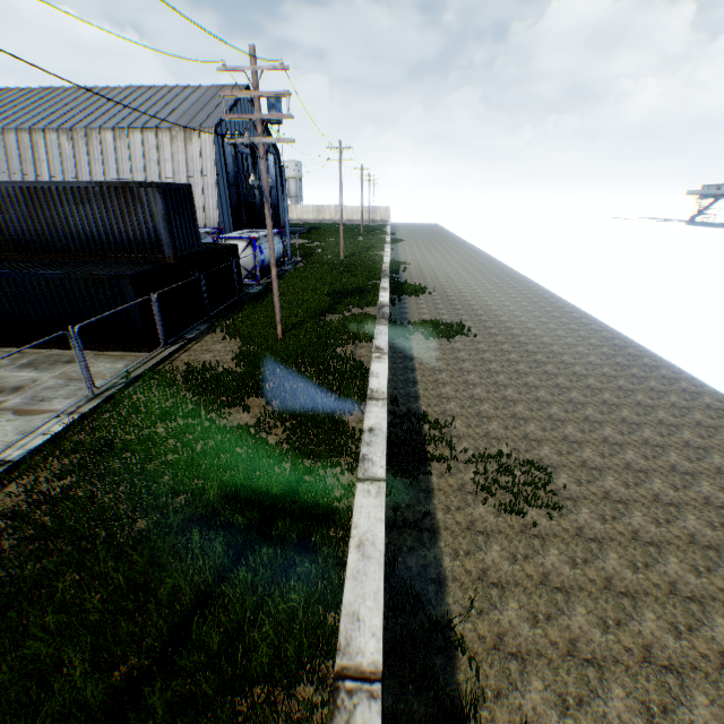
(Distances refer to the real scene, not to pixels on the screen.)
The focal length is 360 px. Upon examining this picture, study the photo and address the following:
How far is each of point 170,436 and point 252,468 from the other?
2727mm

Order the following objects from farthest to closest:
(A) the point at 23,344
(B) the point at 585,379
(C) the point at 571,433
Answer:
(A) the point at 23,344 → (B) the point at 585,379 → (C) the point at 571,433

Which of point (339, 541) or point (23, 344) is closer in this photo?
point (339, 541)

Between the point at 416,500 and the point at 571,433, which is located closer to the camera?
the point at 416,500

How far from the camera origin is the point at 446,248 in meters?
43.9

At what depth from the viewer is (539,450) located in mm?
9008

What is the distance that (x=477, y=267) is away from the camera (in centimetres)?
3216

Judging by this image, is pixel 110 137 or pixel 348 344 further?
pixel 110 137

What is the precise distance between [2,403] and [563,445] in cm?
1569

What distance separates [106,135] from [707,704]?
5057 cm

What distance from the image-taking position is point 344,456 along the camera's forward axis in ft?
28.8

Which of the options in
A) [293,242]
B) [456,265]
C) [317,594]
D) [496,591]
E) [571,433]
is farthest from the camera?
[293,242]

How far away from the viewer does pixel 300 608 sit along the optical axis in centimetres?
501

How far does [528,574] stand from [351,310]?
1495 centimetres

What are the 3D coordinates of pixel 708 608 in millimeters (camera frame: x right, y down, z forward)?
(5343, 3791, 5578)

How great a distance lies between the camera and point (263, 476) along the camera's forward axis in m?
7.73

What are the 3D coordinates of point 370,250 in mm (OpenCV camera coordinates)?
(952, -12505, 40625)

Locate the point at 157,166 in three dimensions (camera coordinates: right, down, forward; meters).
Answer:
(-20.31, -19.41, 36.00)

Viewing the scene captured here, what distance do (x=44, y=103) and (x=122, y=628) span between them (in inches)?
2283

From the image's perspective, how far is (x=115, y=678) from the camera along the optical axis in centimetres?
451

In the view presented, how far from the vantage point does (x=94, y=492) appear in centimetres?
755

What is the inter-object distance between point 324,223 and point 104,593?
7727 centimetres

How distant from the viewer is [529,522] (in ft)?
23.1
